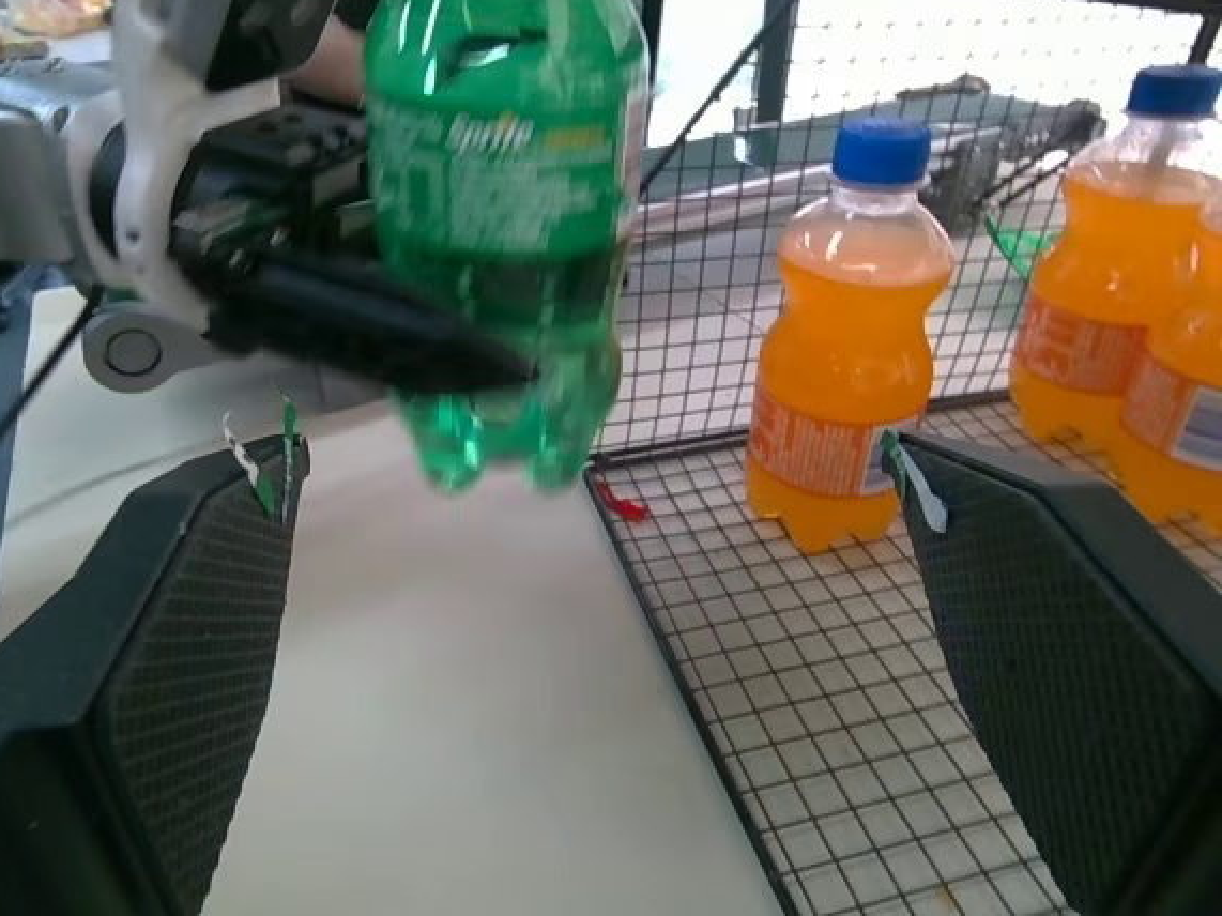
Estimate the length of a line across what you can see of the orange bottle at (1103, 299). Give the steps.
Actual size ≈ 15.2 cm
Edge pixels: (1060, 432), (1179, 66)
Size in the image = √((1179 − 1060)² + (432 − 66)²) = 385 px
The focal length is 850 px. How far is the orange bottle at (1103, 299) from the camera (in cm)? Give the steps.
Depth = focal length × actual size ÷ size in the image = 850 × 15.2 ÷ 385 = 33.6 cm
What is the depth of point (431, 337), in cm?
18.7
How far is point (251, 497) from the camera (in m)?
0.08
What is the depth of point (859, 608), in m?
0.30
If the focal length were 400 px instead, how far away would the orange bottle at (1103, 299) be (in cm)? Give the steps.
Depth = focal length × actual size ÷ size in the image = 400 × 15.2 ÷ 385 = 15.8 cm
